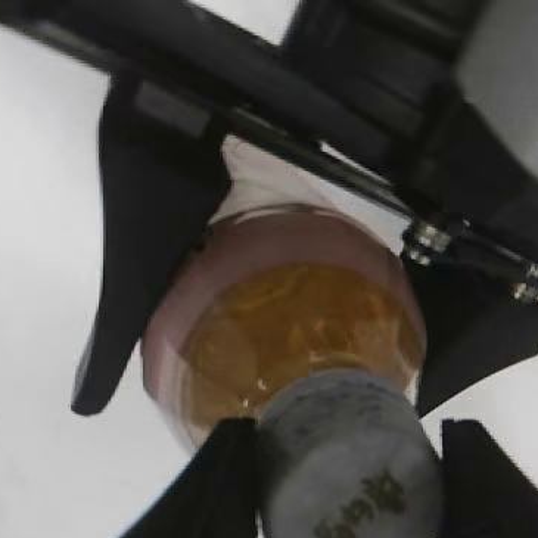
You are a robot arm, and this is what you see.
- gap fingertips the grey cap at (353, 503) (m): 0.018
